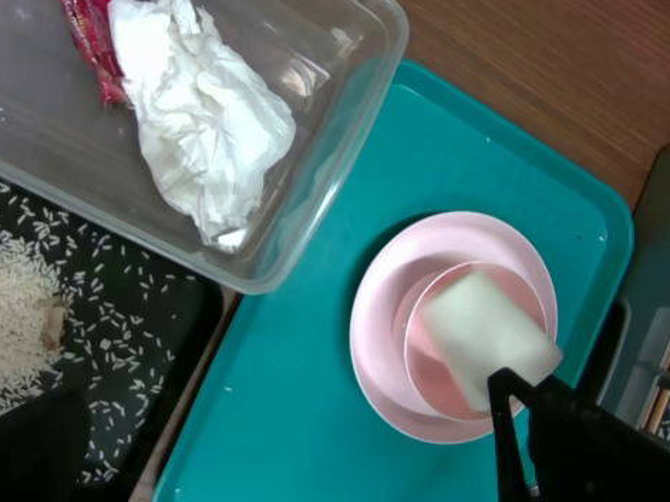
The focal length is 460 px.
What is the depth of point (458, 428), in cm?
38.3
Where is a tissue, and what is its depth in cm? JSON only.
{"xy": [216, 123], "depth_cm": 30.1}
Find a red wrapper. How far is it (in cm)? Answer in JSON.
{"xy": [97, 51], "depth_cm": 27.7}
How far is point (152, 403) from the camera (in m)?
0.33
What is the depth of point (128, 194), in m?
0.32
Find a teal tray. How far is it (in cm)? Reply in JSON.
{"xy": [286, 440], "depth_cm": 35.9}
